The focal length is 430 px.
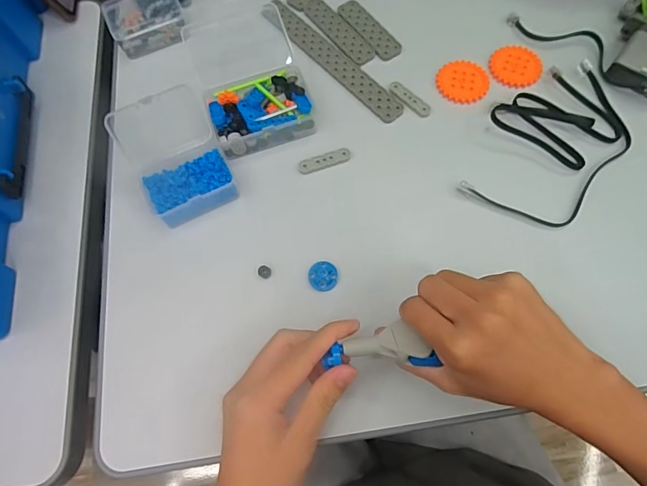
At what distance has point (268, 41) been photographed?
0.448 metres

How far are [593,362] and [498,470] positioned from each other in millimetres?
193

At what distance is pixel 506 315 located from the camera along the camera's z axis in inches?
9.62

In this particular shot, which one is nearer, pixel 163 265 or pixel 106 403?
pixel 106 403

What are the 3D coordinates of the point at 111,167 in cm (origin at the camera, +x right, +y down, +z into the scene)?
(-19.9, -7.1, 40.5)

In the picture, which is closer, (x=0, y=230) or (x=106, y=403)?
(x=106, y=403)

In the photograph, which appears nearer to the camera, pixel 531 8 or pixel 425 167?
pixel 425 167

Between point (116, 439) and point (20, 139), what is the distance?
28.3 cm

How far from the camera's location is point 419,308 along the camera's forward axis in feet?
0.914

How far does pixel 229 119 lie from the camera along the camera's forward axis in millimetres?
392

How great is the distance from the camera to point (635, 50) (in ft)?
1.308

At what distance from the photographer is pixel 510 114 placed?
1.314 ft

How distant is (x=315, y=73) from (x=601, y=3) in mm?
309

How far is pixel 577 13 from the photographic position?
0.444 meters

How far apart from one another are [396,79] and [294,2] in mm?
150

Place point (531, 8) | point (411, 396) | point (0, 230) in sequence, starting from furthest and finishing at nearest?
point (531, 8)
point (0, 230)
point (411, 396)

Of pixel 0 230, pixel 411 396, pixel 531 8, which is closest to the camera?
pixel 411 396

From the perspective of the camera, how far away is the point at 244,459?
24.5cm

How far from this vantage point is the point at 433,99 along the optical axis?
415 mm

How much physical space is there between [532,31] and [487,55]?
0.058 meters

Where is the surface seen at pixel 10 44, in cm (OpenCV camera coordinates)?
(-30.3, -19.2, 41.9)

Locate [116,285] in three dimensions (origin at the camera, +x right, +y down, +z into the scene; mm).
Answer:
(-173, 36, 361)

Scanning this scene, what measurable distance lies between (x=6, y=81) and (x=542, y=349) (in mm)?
495
